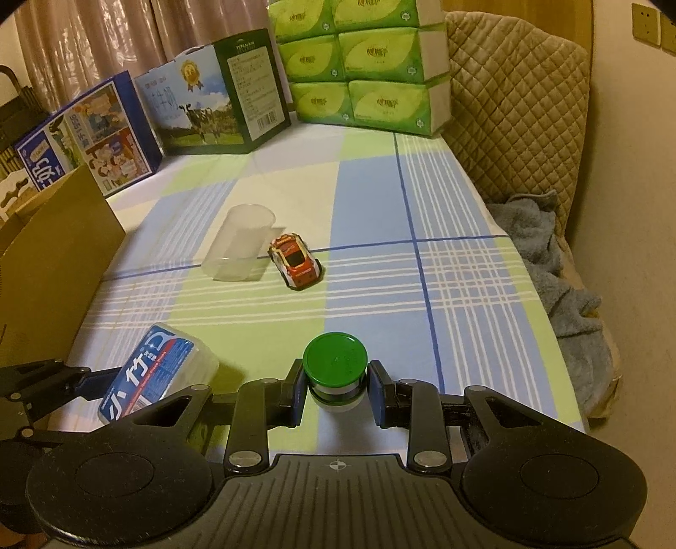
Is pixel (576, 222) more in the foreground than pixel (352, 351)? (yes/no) No.
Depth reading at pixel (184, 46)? 0.971 m.
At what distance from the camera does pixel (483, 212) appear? 0.286 m.
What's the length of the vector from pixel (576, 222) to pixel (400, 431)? 0.857 m.
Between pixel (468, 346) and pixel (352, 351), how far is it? 0.103 m.
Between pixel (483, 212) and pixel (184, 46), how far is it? 1.477 m.
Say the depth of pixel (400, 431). 0.169 m.
